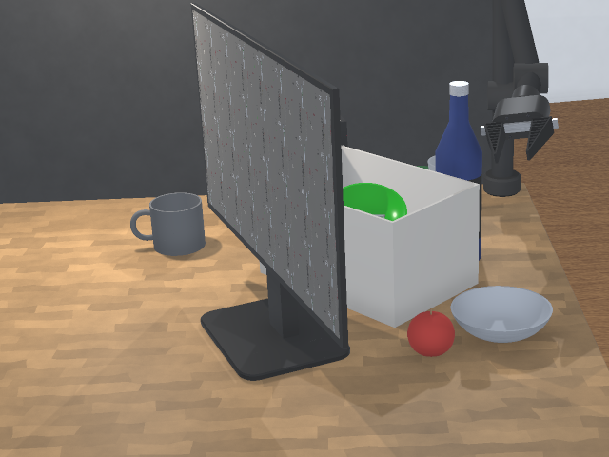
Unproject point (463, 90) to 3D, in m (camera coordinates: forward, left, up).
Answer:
(1.866, -0.252, 0.217)

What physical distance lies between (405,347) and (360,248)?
0.551 ft

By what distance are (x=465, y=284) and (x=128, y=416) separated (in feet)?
1.950

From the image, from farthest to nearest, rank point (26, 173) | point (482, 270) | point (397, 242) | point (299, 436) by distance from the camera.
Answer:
point (26, 173)
point (482, 270)
point (397, 242)
point (299, 436)

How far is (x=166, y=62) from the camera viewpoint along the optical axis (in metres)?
2.415

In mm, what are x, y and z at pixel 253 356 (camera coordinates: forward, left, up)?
(1686, 73, -183)

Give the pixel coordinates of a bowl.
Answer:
(501,312)

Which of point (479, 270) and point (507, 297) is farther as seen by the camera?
point (479, 270)

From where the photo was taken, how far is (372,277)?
176.9 cm

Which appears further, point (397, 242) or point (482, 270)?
point (482, 270)

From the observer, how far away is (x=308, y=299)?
1.561m

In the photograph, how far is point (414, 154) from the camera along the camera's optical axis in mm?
2487

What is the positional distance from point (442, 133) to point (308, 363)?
3.072 feet

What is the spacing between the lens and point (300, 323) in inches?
69.84

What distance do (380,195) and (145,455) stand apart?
2.066 ft

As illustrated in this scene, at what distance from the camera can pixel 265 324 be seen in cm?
177.6

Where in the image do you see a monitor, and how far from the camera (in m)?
(274, 199), 1.615 m

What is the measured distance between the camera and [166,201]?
209.7 centimetres

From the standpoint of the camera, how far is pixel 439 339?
1648 millimetres
